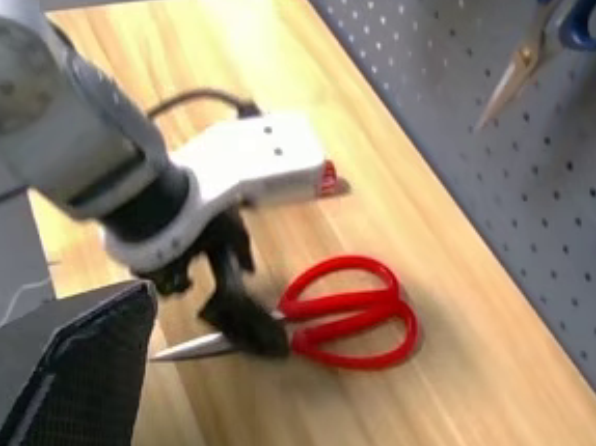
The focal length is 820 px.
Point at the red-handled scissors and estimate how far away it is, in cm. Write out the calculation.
Location: (360, 312)
Edge pixels: (290, 347), (402, 292)
Size in the image = √((402 − 290)² + (347 − 292)²) = 125 px
Physical size ≈ 8.3 cm
Distance = focal length × physical size ÷ size in the image = 820 × 8.3 ÷ 125 = 54.4 cm
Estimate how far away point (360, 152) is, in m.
0.65
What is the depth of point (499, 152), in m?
0.56
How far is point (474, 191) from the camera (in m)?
0.60
